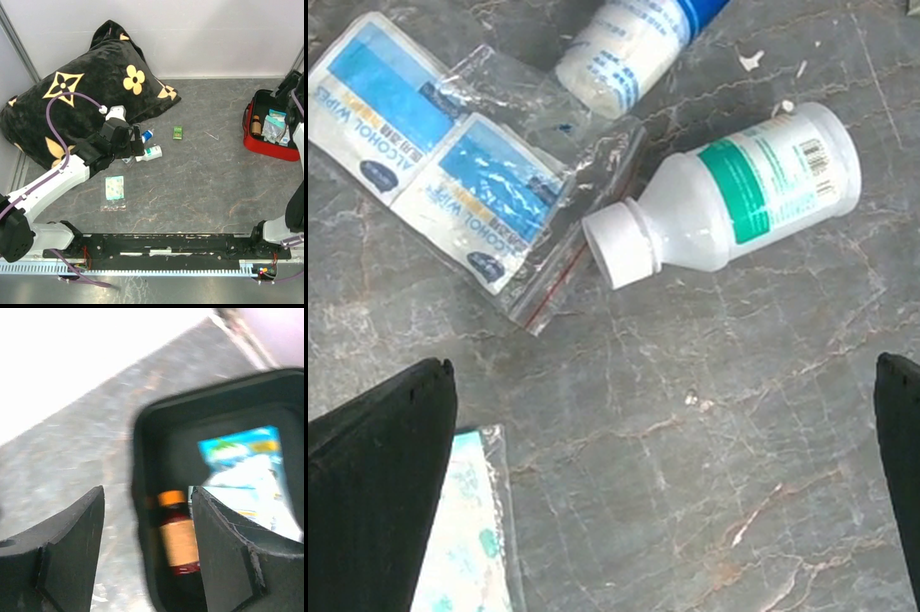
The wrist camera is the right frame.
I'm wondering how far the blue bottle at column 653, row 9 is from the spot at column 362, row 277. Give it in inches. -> 6 in
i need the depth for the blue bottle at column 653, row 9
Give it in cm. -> 24 cm
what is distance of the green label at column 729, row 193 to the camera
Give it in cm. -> 25 cm
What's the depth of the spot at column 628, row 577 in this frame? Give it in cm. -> 30 cm
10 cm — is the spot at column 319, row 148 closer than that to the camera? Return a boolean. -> False
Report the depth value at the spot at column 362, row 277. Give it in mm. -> 275 mm
